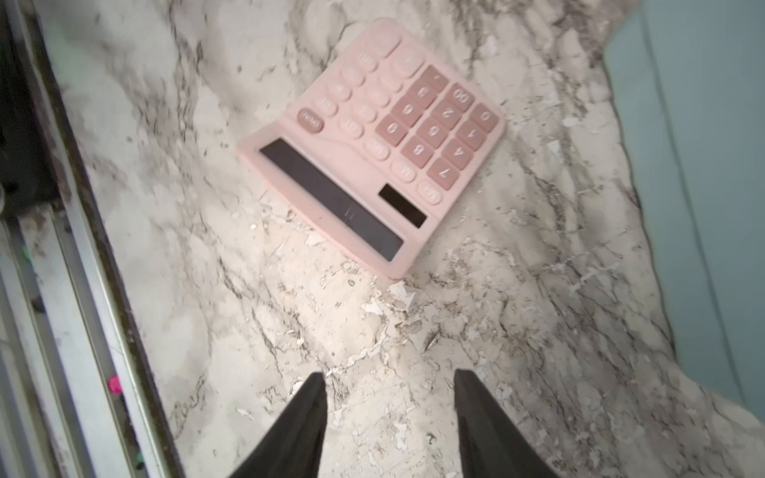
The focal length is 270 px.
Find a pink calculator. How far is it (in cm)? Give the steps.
Location: (373, 153)
Edge pixels: (310, 86), (452, 204)
Size in the image = sqrt((452 - 310)^2 + (204 - 86)^2) = 185 px
Actual size ≈ 11.8 cm
Distance = focal length * actual size / size in the image = 270 * 11.8 / 185 = 17.2 cm
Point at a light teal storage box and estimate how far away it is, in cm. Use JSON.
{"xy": [686, 48], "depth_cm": 16.1}
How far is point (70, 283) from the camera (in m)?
0.185
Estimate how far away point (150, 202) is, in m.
0.189
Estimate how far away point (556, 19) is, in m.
0.207
